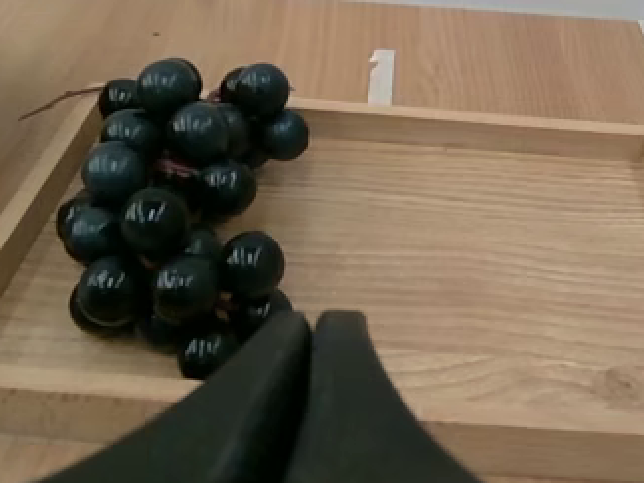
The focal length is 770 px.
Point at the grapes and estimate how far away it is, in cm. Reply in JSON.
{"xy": [175, 207], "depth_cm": 23.6}
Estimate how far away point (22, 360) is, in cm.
24.4
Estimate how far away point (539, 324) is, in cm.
27.1
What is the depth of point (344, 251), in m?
0.294
